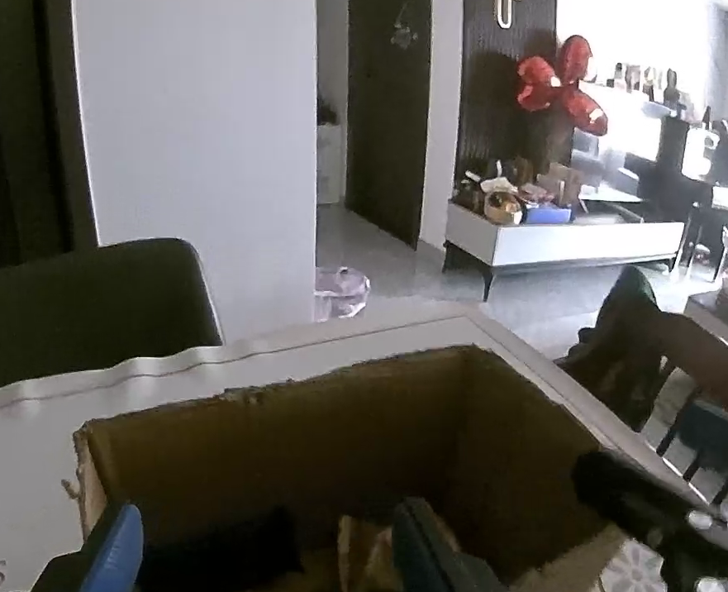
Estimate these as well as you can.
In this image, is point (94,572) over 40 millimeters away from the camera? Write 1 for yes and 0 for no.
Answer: 1
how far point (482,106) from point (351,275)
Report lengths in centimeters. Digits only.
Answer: 126.1
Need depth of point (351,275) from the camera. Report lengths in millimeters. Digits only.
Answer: 1910
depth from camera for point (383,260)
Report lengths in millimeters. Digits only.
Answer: 2827
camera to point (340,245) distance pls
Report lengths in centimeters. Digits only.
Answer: 299.6
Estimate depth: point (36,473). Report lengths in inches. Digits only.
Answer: 13.9
